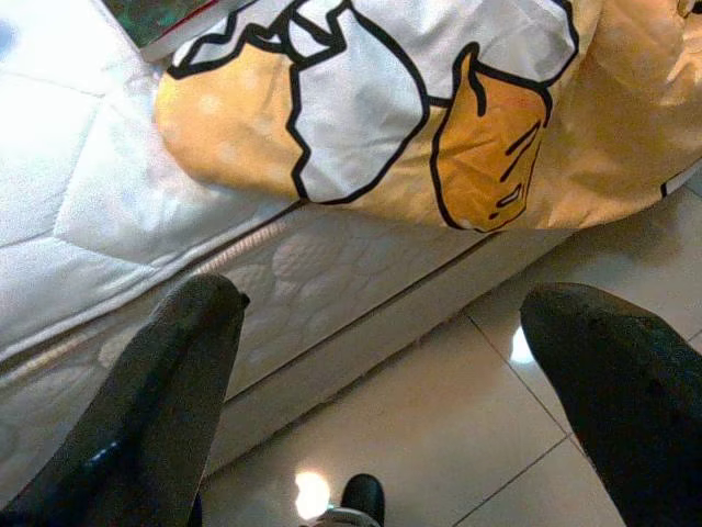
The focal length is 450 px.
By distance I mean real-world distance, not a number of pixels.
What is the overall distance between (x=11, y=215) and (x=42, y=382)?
115 mm

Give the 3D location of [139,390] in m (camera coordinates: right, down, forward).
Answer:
(-0.029, 0.018, 0.061)

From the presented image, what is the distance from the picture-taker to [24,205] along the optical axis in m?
0.244

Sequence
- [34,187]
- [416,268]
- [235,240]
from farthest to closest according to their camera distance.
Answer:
[416,268] → [235,240] → [34,187]

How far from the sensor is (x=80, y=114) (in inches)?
9.95

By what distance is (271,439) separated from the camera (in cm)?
69.5

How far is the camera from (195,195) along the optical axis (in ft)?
0.880

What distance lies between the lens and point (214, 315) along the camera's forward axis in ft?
0.273

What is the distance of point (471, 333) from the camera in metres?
0.753

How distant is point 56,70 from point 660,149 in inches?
19.64

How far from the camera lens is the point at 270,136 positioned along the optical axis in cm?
26.1

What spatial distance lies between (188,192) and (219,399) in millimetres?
204

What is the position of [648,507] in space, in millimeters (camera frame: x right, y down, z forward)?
(45, 37, 68)

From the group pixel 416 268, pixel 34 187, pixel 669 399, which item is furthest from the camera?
pixel 416 268

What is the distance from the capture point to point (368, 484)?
63.4 cm

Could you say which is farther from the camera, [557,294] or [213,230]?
[213,230]

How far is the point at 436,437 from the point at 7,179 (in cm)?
62.5

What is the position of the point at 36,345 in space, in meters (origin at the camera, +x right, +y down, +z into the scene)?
(-0.192, 0.051, 0.269)

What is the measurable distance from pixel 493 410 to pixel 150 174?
2.038 ft

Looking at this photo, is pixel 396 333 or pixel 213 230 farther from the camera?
pixel 396 333

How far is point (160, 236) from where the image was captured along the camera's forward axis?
0.269m

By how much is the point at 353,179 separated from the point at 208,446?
0.229 metres
